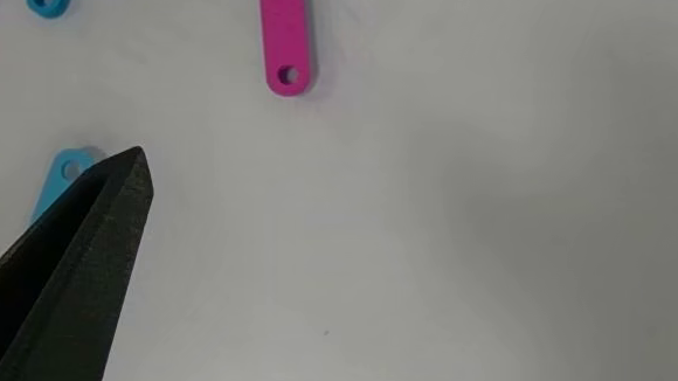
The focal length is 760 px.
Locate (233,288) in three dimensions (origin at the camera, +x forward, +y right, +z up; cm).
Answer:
(34.2, -4.6, -4.3)

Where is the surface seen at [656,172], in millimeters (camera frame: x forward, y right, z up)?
(327, 140, 8)

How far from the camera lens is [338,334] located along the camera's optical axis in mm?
332

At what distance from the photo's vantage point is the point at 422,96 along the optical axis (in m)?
0.348

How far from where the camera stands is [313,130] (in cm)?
35.1

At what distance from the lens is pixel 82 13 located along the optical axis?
1.237ft

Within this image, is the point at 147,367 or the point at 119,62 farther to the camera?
the point at 119,62

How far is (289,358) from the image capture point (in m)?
0.332

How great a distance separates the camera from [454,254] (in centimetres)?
33.2

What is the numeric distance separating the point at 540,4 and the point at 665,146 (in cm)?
8.7

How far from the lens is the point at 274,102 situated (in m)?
0.356

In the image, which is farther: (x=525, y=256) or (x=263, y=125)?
(x=263, y=125)

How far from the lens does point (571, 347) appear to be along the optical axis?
0.318 meters

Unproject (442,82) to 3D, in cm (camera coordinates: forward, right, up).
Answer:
(34.7, 4.8, 5.0)

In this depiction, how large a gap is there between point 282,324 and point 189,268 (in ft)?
0.162

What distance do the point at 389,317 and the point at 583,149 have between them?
4.48 inches

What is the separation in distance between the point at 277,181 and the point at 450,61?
0.317 ft

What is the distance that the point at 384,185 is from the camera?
342 millimetres

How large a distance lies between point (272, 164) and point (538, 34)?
13.6cm

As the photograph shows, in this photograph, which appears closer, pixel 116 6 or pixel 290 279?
pixel 290 279

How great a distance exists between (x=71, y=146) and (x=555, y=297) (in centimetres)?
23.2
